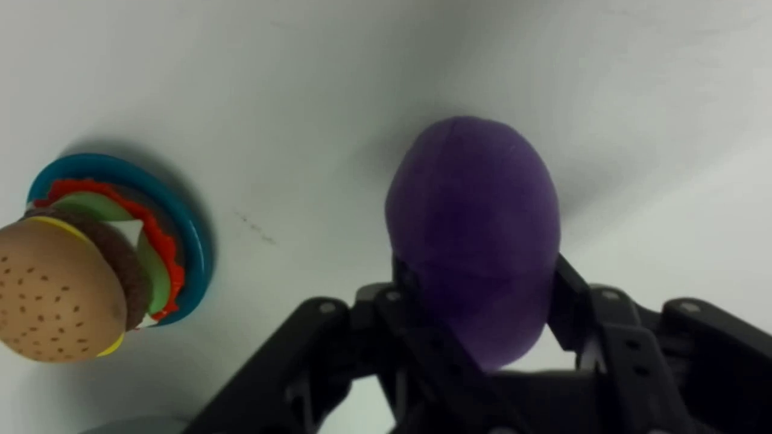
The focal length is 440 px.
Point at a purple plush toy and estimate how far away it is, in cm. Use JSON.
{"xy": [473, 216], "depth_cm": 13.3}
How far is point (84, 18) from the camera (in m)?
0.196
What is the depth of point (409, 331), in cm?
10.2
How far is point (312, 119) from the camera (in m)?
0.194
